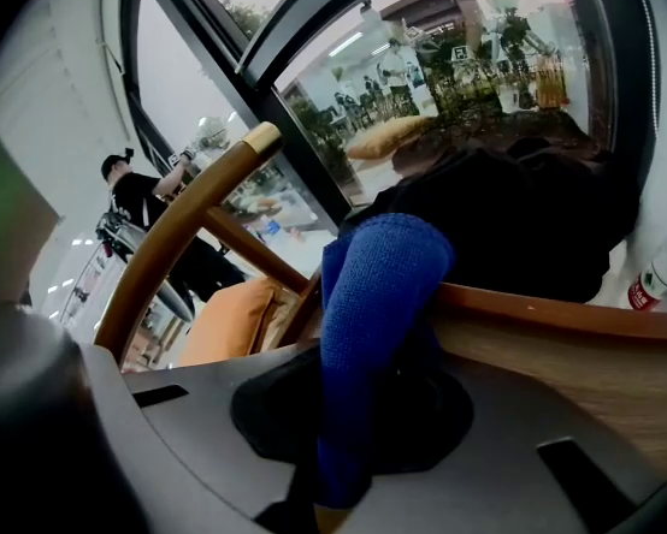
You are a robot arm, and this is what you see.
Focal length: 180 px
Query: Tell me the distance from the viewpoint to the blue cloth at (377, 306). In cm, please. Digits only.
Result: 6.9
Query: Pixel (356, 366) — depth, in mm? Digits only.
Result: 69
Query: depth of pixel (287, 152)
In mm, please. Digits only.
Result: 522
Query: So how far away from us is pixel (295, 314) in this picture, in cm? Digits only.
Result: 15.9
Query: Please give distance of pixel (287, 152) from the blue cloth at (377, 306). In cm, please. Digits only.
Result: 62.1
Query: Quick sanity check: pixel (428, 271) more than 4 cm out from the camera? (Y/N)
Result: Y
